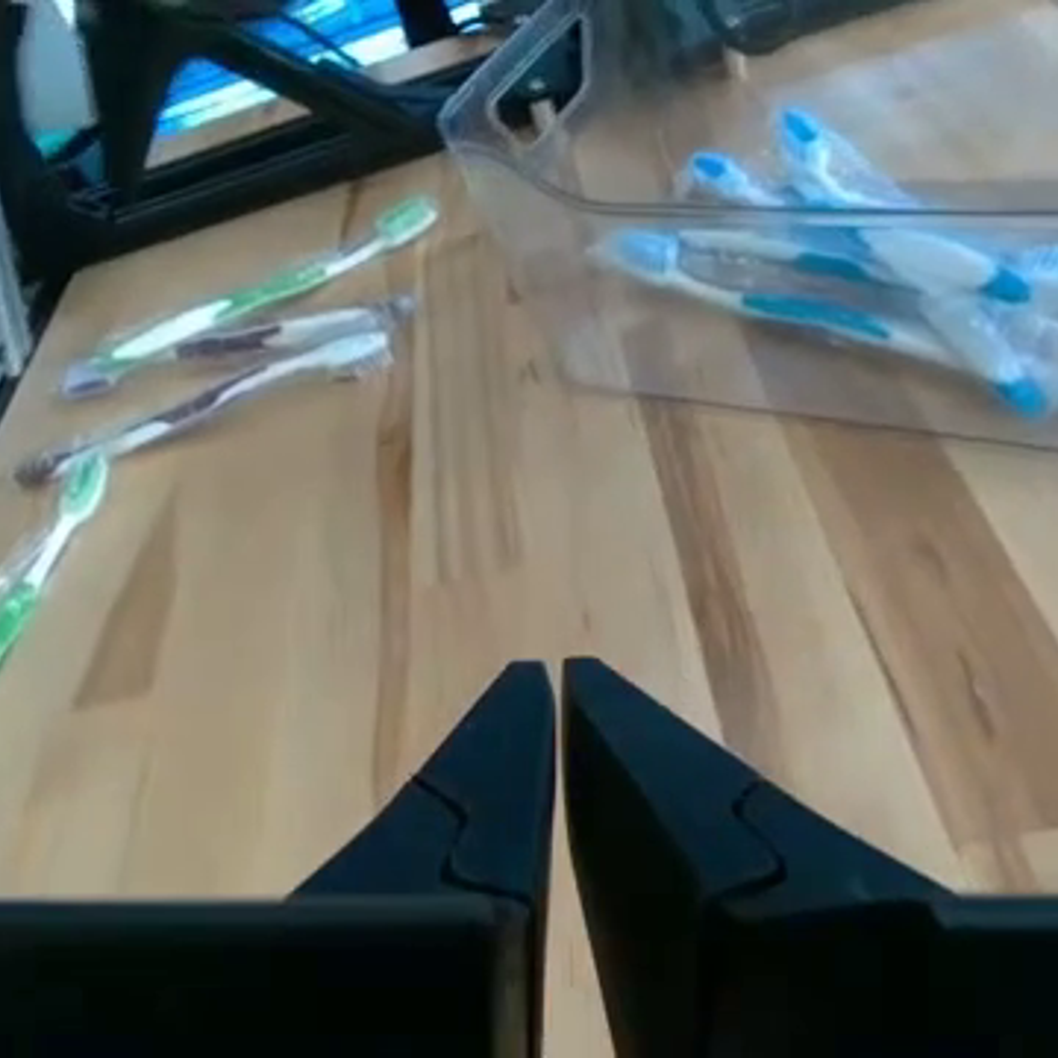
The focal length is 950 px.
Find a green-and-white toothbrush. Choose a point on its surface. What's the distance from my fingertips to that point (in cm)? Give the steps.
Where the fingertips would meet: pixel (569, 691), depth ≈ 10.9 cm
Green-and-white toothbrush: pixel (409, 218), depth ≈ 49.7 cm
Forward = object depth - fingertip depth = 49.7 - 10.9 = 38.8 cm
Right of the fingertips ≈ -4.6 cm
Down from the fingertips ≈ -18.1 cm
Total distance = √(forward² + right² + down²) = √(38.8² + (-4.6)² + (-18.1)²) = 43.1 cm
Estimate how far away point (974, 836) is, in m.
0.213
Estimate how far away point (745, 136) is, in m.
0.455
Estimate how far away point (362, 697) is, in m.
0.293
